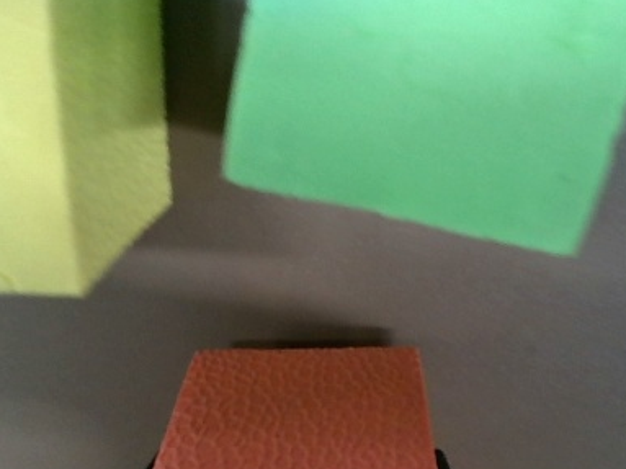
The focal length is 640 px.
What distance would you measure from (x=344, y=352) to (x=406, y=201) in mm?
66

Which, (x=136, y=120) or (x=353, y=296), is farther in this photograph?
(x=353, y=296)

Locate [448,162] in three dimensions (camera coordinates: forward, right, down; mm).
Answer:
(102, 22, -12)

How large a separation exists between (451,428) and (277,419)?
73 millimetres

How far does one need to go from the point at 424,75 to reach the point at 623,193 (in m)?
0.09

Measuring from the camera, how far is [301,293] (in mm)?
176

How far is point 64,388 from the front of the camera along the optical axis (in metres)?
0.19

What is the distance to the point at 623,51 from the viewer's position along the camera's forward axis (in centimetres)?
9.5

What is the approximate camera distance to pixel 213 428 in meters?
0.14

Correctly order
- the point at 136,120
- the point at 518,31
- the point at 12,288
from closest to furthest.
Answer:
the point at 518,31, the point at 12,288, the point at 136,120

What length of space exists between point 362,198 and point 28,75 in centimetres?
5.6

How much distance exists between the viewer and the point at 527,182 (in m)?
0.10

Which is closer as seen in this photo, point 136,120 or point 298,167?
point 298,167

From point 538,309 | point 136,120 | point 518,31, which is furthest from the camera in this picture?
point 538,309

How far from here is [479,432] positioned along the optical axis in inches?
7.38

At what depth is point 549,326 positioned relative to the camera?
17.4cm

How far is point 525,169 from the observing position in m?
0.10

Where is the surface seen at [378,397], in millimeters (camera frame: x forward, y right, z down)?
(143, 15, 37)

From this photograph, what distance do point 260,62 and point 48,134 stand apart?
37 mm

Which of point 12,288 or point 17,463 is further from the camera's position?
point 17,463

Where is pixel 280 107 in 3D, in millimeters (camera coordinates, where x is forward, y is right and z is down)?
(101, -5, -20)

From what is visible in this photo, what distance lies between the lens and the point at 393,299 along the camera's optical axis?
0.17 m

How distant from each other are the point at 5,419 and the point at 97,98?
0.416 ft
